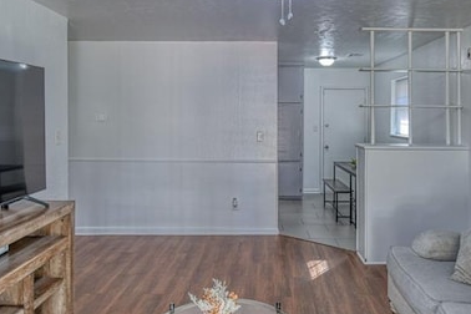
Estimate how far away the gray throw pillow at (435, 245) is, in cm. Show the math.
Opposite edges: (411, 243), (459, 247)
Actual span: about 34.3 cm
Span in the image = sqrt((459 - 411)^2 + (247 - 243)^2) = 48 px
Focal length: about 380 px
Depth = focal length * actual span / span in the image = 380 * 34.3 / 48 = 271.5 cm
